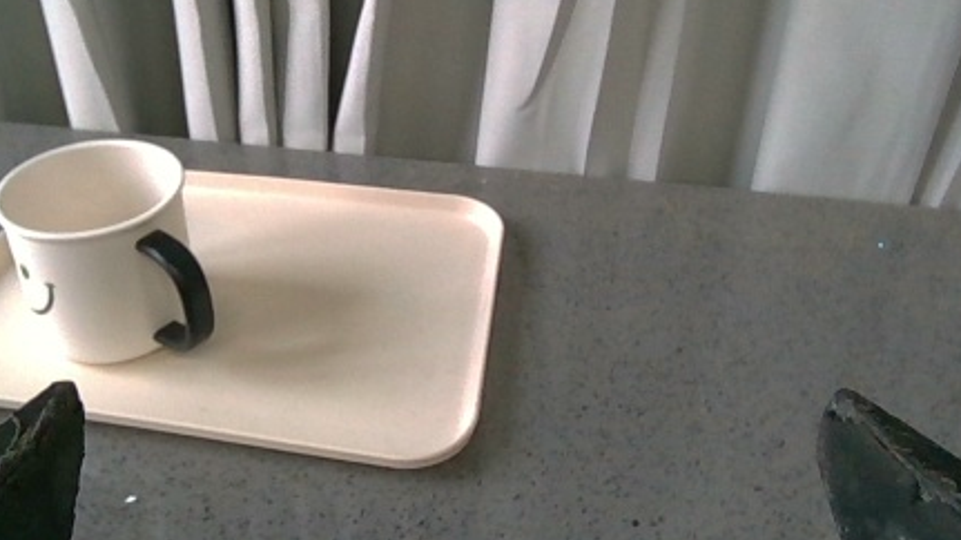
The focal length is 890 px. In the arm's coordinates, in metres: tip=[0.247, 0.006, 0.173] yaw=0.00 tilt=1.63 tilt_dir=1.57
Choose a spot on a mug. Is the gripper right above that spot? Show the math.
Mug: pixel (90, 213)
Where the gripper would land: below the picture
Gap right in the picture ≈ -0.172 m
Gap up in the picture ≈ 0.357 m
Picture right, in the arm's axes = (cos(yaw), sin(yaw)) = (cos(0.00), sin(0.00)) = (1.000, 0.000)
Picture up, in the arm's axes = (-sin(yaw), cos(yaw)) = (0.000, 1.000)
Move = gap right × picture right + gap up × picture up = -0.172 × (1.000, 0.000) + 0.357 × (0.000, 1.000) = (-0.172, 0.357) m
New position = tip + move = (0.247, 0.006) + (-0.172, 0.357) = (0.075, 0.363) m
Distance to move = √((-0.172)² + 0.357²) = 0.396 m
Lined up (within 0.02 m)? 0.396 ≥ 0.02, so no
